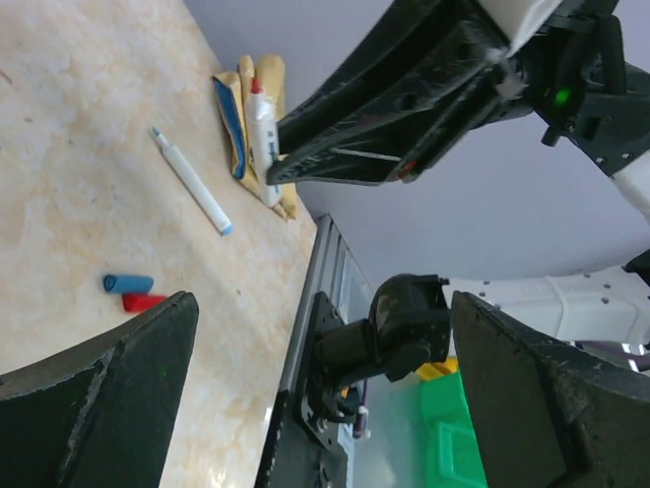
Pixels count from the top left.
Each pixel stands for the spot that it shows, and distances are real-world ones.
The spot at pixel (327,461) and the spot at pixel (602,119) are 36.0 centimeters apart.
The spot at pixel (644,263) and the spot at pixel (412,140) are 33.5 centimeters apart.
The spot at pixel (417,59) and the spot at pixel (26,239) are 22.4 centimeters apart.
The spot at pixel (417,59) is at a depth of 22.2 centimeters.
For the spot at pixel (602,119) versus the spot at pixel (412,140), the deeper object is the spot at pixel (602,119).
Judging by eye, the spot at pixel (644,263) is 42.9 centimeters from the camera.
